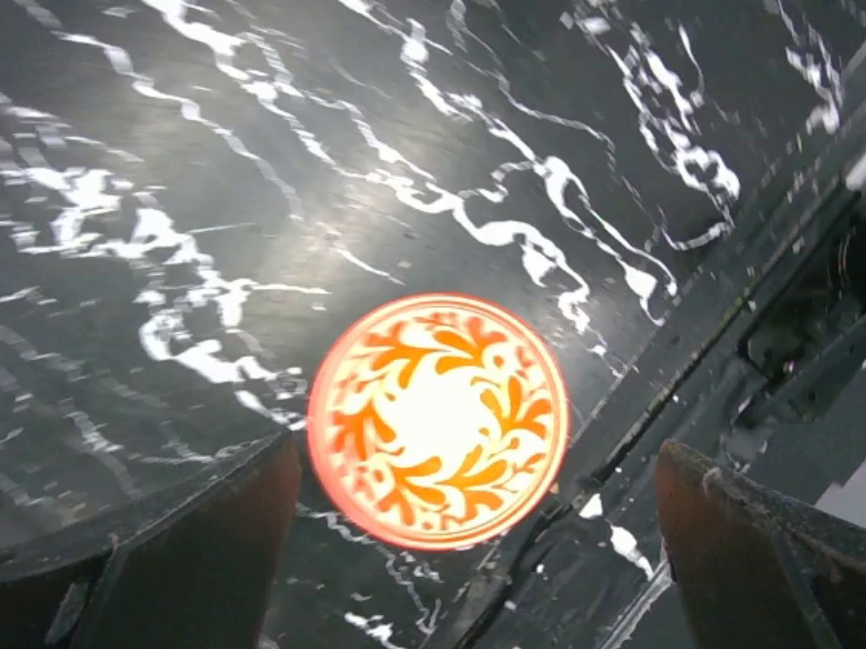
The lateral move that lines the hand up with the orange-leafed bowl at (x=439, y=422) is 20 mm left.
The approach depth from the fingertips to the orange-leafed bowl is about 98 mm.
